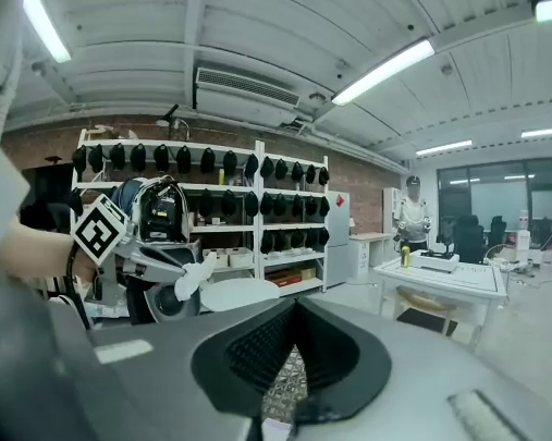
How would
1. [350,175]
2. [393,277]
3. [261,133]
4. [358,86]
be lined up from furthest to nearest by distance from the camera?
[350,175] > [261,133] > [358,86] > [393,277]

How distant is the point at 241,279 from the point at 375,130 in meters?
3.525

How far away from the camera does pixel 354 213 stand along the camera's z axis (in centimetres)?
341.9

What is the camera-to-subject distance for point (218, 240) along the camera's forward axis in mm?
2285

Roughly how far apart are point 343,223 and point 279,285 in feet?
4.447

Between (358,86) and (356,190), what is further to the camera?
(356,190)

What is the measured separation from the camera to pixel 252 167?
1743mm

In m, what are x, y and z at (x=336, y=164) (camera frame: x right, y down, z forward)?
(1.259, -1.173, 3.189)

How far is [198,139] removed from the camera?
2.147m

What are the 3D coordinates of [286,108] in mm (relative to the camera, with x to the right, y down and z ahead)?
(117, -1553, 2019)

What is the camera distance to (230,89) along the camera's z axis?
165.2 cm

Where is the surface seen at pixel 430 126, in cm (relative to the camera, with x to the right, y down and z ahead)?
(289.6, -182.9, 207.6)

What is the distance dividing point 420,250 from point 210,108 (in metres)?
2.823

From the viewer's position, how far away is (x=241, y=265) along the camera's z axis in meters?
1.719

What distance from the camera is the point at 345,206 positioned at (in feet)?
8.072

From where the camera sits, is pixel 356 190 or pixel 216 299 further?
pixel 356 190

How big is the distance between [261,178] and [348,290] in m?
2.057

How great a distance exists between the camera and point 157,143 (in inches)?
54.94

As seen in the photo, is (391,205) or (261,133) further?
(391,205)

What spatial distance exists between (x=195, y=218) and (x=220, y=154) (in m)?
0.759

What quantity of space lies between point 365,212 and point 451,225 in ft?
8.879

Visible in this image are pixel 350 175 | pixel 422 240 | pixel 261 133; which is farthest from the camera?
pixel 350 175

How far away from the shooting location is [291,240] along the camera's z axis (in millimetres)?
2040
